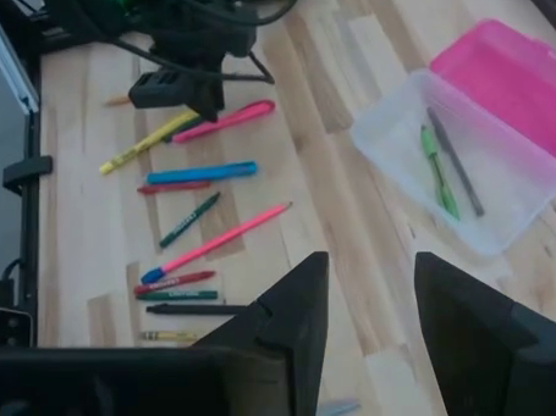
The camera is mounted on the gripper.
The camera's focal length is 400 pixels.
Would a gripper nudging the black clipped pen at pixel x=440, y=133 straight to the image's vertical midline push it right or left?
A: right
B: left
-> B
Before grasping, the arm should get the black clipped pen at pixel x=440, y=133 into the image centre. Should the camera yaw right or left?
A: left
B: right
-> B
If you slide a sheet of paper down over the printed photo from its top edge, which of the black clipped pen at pixel x=440, y=133 or the green pen at pixel x=209, y=201 gets hidden first?
A: the green pen
B: the black clipped pen
-> B
